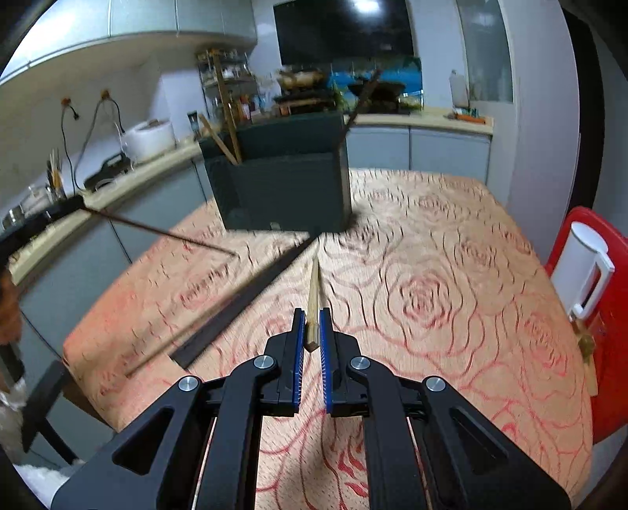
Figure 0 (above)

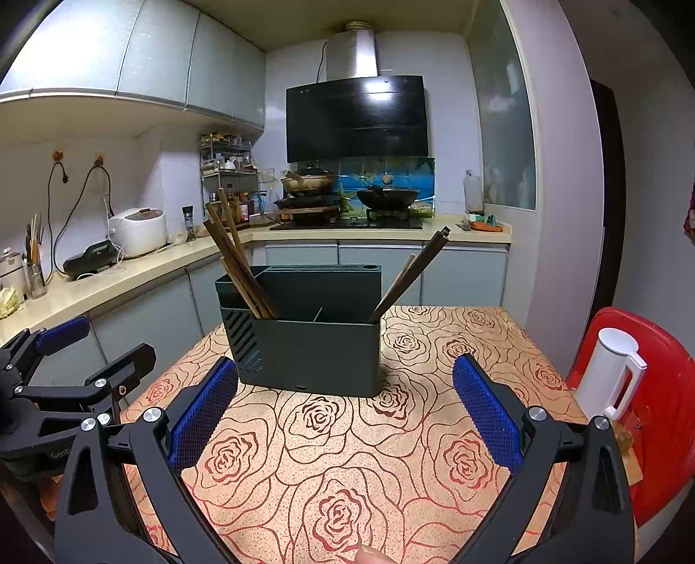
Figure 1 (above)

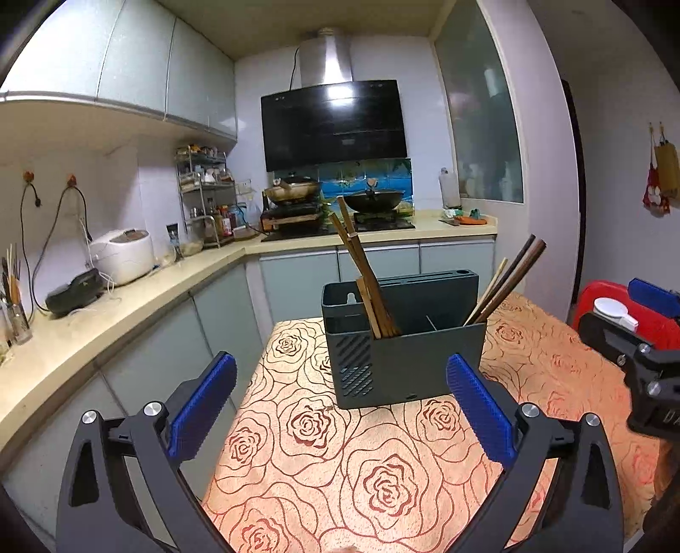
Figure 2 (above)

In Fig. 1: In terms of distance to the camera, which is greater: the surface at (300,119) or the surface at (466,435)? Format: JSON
{"result": "surface at (300,119)"}

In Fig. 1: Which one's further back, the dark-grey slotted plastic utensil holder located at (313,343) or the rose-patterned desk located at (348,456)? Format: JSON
{"result": "dark-grey slotted plastic utensil holder"}

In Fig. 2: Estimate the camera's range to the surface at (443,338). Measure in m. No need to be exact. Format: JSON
{"result_m": 0.30}

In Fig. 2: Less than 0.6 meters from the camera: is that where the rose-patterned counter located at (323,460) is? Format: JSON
{"result": true}

